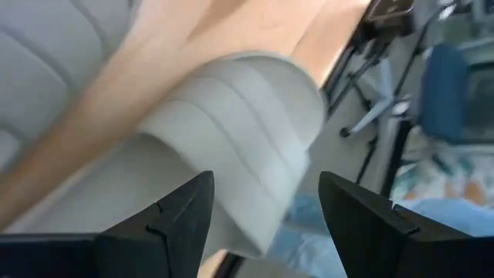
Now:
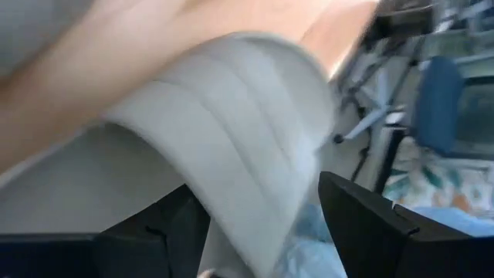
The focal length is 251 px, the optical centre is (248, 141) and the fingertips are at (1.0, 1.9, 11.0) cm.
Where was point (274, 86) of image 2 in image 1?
[268, 98]
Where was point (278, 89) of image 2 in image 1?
[272, 101]
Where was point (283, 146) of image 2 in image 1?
[278, 148]
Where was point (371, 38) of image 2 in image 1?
[359, 40]
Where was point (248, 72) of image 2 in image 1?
[245, 88]
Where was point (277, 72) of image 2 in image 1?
[271, 85]
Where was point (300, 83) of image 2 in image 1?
[290, 93]
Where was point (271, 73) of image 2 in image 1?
[266, 87]
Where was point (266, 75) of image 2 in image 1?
[261, 88]
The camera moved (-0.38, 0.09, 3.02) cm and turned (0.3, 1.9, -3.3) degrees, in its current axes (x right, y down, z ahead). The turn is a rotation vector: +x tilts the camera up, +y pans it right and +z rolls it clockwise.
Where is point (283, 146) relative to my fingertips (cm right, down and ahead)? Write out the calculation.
Match in image 1: (278, 148)
Lens distortion: small
Corrected for the turn = (278, 148) rotated by (-0.3, -1.9, 3.3) degrees = (269, 151)
Parallax in x = 269 - 283 = -14 px
Pixels from centre = 269 - 248 = 21 px
Depth = (focal length * move right - pixels from centre * move ahead) / parallax = (251 * (-0.38) - 21 * 3.02) / (-14) = (-95.38 - 63.42) / (-14) = -158.8 / (-14) = 11.3 cm
Right of the camera = (x - centre x) * depth / focal length = (283 - 248) * 11.3 / 251 = 1.6 cm
Down from the camera = (y - centre y) * depth / focal length = (146 - 141) * 11.3 / 251 = 0.2 cm
From the fingertips = (right, down, depth) - fingertips = (1.6, 0.2, 11.3) - (1.0, 1.9, 11.0) = (0.6, -1.7, 0.3) cm
Between the fingers? maybe
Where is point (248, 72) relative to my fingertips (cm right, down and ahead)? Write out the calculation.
Match in image 1: (245, 88)
Lens distortion: small
Corrected for the turn = (245, 88) rotated by (-0.3, -1.9, 3.3) degrees = (240, 89)
Parallax in y = 89 - 72 = 17 px
Pixels from centre = 89 - 141 = -52 px
Depth = (focal length * move down - pixels from centre * move ahead) / parallax = (251 * 0.09 - (-52) * 3.02) / 17 = (22.59 - (-157.04)) / 17 = 179.63 / 17 = 10.6 cm
Right of the camera = (x - centre x) * depth / focal length = (248 - 248) * 10.6 / 251 = 0.0 cm
Down from the camera = (y - centre y) * depth / focal length = (72 - 141) * 10.6 / 251 = -2.9 cm
From the fingertips = (right, down, depth) - fingertips = (0.0, -2.9, 10.6) - (1.0, 1.9, 11.0) = (-1.0, -4.8, -0.4) cm
Between the fingers? no
